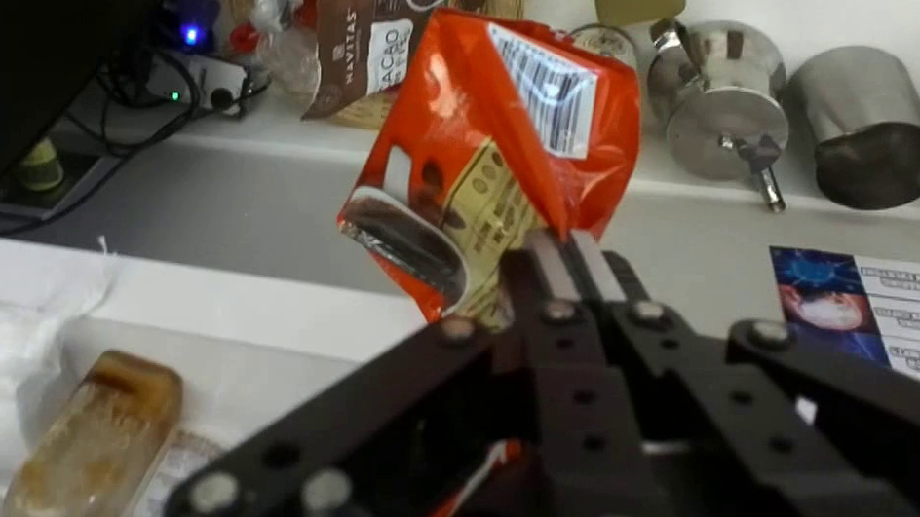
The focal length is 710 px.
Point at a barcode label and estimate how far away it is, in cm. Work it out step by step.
Location: (555, 84)
Endpoints: (522, 99), (585, 68)
Apparent size = sqrt((585 - 522)**2 + (99 - 68)**2) = 70 px
Actual size ~ 1.8 cm
Depth = focal length * actual size / apparent size = 710 * 1.8 / 70 = 18.3 cm
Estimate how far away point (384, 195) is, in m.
0.198
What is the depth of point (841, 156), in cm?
58.4
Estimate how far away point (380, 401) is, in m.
0.103
